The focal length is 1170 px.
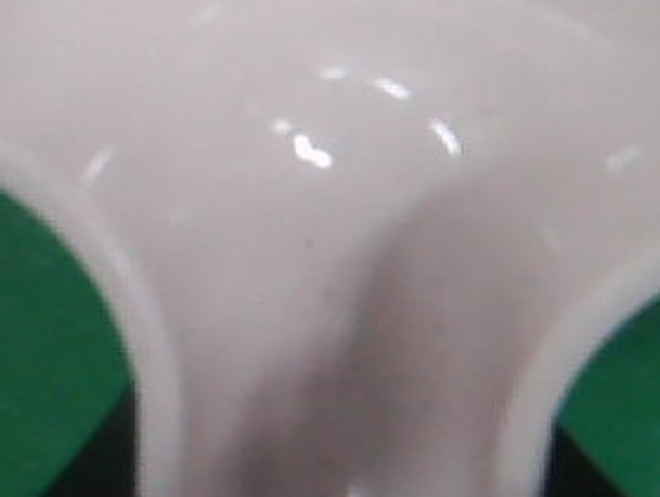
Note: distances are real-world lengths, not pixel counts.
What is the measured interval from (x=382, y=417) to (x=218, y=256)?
0.02 meters

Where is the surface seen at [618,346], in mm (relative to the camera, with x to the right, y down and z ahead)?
(45, 15, 184)

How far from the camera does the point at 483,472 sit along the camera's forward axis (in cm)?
11.1

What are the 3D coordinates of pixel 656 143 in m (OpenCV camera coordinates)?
(0.032, -0.010, 0.114)

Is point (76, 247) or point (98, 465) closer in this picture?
point (98, 465)

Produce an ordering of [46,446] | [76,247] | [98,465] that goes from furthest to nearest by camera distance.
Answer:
1. [46,446]
2. [76,247]
3. [98,465]

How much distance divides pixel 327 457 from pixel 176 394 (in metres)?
0.02

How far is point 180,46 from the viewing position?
12.3 centimetres

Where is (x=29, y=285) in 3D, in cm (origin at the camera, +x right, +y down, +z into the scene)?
(-4.9, 0.6, 19.2)

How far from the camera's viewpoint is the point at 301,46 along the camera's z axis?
0.13 metres

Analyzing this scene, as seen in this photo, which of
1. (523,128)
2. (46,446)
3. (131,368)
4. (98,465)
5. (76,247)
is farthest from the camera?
(46,446)

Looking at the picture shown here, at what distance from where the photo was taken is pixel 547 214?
0.372 feet

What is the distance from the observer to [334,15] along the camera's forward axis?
0.13 meters

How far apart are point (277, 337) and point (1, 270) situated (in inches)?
3.73

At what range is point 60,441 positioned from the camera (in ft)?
0.70

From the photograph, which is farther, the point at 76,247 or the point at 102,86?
the point at 76,247

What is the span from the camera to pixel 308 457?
4.37 inches

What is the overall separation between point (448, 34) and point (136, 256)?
4.3 cm

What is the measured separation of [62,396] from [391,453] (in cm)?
11.5

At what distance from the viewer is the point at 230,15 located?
0.13 metres

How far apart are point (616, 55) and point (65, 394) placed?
0.409 feet

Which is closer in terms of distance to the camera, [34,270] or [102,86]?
[102,86]

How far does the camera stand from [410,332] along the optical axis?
109 millimetres
